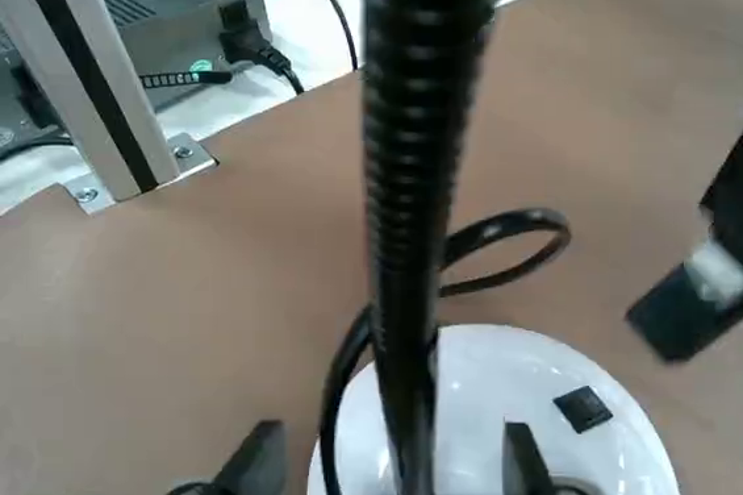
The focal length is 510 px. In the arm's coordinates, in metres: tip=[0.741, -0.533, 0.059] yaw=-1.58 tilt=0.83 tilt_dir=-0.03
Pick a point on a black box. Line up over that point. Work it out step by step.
Black box: at (172, 12)
Spot straight below the gripper: (396, 440)
Gap right in the image: about -0.177 m
Gap up in the image: about 0.317 m
Image right, in the arm's axes = (cos(yaw), sin(yaw)) = (cos(-1.58), sin(-1.58)) = (-0.009, -1.000)
Image up, in the arm's axes = (-sin(yaw), cos(yaw)) = (1.000, -0.009)
Move = gap right * image right + gap up * image up = -0.177 * (-0.009, -1.000) + 0.317 * (1.000, -0.009) = (0.319, 0.174) m
Goal = tip + move = (0.741, -0.533) + (0.319, 0.174) = (1.060, -0.359) m
Length of the move = sqrt(0.319^2 + 0.174^2) = 0.363 m
Lined up already (within 0.02 m)? 0.363 >= 0.02, so no
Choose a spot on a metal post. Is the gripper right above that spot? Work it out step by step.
Metal post: at (79, 83)
Spot straight below the gripper: (396, 440)
Gap right in the image: about -0.166 m
Gap up in the image: about 0.171 m
Image right, in the arm's axes = (cos(yaw), sin(yaw)) = (cos(-1.58), sin(-1.58)) = (-0.009, -1.000)
Image up, in the arm's axes = (-sin(yaw), cos(yaw)) = (1.000, -0.009)
Move = gap right * image right + gap up * image up = -0.166 * (-0.009, -1.000) + 0.171 * (1.000, -0.009) = (0.172, 0.164) m
Goal = tip + move = (0.741, -0.533) + (0.172, 0.164) = (0.913, -0.369) m
Length of the move = sqrt(0.172^2 + 0.164^2) = 0.238 m
Lined up (within 0.02 m)? 0.238 >= 0.02, so no
